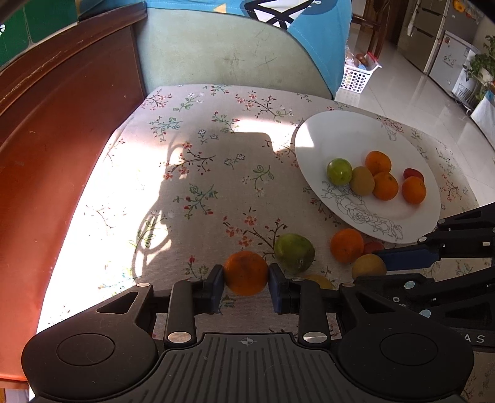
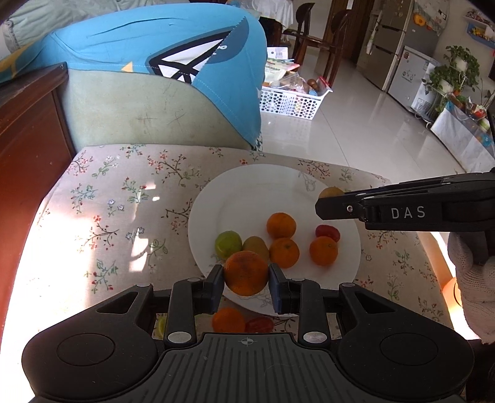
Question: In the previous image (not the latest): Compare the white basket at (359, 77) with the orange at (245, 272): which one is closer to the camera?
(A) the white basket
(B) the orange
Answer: (B)

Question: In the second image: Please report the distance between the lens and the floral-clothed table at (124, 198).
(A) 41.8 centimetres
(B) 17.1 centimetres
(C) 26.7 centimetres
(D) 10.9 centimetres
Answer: (C)

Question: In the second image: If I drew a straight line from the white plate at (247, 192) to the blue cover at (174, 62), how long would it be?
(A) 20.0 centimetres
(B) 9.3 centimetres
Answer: (A)

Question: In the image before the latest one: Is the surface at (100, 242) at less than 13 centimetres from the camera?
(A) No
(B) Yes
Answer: (A)

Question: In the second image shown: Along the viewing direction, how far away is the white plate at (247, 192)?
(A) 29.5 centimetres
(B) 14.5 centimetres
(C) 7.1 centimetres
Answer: (A)

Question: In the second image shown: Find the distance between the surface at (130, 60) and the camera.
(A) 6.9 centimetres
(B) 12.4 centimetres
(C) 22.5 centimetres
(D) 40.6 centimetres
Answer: (C)

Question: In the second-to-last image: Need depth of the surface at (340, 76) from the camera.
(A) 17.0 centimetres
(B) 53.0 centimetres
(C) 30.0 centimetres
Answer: (C)

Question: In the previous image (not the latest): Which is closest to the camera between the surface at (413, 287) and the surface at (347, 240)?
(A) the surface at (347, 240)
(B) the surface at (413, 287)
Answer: (B)

